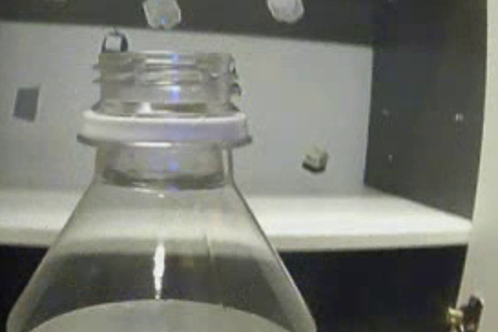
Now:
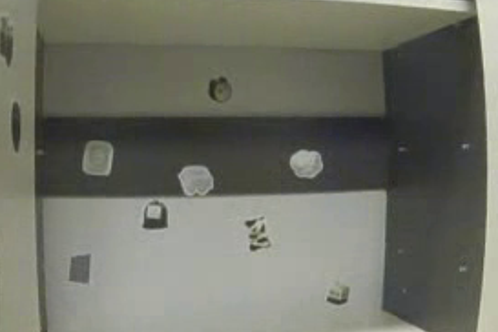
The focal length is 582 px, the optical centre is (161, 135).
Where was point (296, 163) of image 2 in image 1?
[274, 4]
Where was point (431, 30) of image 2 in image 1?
out of view
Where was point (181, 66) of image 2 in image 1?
out of view
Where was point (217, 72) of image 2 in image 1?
out of view
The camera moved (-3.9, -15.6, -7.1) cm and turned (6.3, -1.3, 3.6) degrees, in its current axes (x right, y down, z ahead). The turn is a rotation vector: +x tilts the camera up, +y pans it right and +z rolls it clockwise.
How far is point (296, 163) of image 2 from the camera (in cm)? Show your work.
Match in image 1: (274, 4)
Lens distortion: too large to triangulate
Depth ≈ 79.2 cm
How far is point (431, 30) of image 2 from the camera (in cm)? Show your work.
Match in image 1: out of view, so can't triangulate
Depth ≈ 65.5 cm
